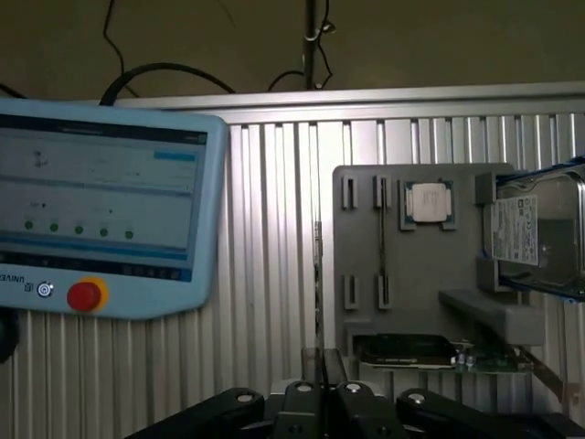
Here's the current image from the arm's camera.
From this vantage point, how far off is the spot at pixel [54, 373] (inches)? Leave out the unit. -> 16.5
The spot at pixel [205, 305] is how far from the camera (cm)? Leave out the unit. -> 42.0
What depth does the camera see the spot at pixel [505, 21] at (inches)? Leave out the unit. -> 50.2
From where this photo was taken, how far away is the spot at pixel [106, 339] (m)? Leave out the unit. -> 0.420
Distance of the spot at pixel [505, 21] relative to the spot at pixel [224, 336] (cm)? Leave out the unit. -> 147.7
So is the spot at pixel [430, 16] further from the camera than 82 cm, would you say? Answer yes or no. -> Yes
